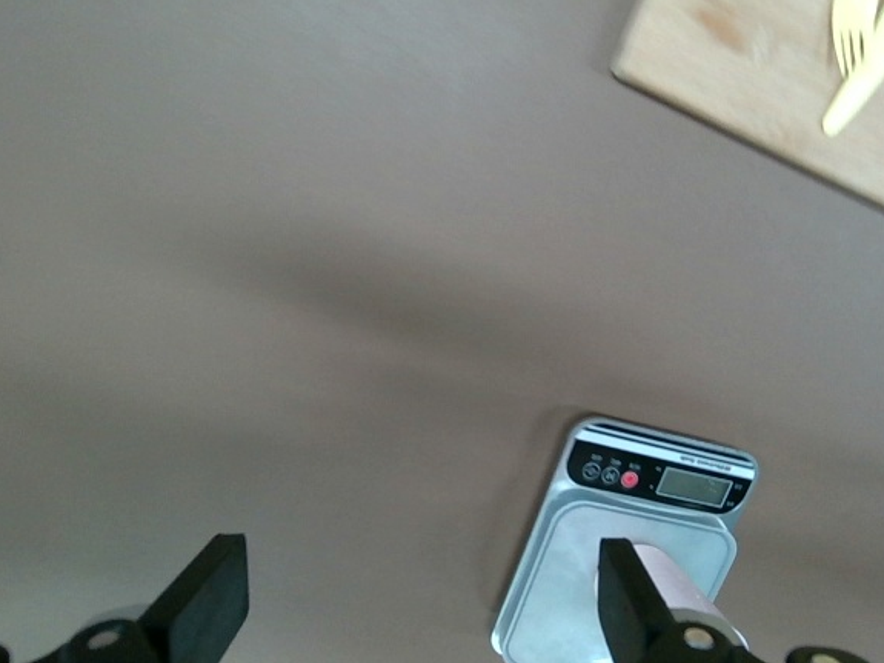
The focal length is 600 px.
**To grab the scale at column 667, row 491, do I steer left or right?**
right

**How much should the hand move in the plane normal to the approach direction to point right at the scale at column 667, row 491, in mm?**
right 153 mm / down 76 mm

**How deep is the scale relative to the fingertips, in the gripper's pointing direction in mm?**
approximately 245 mm

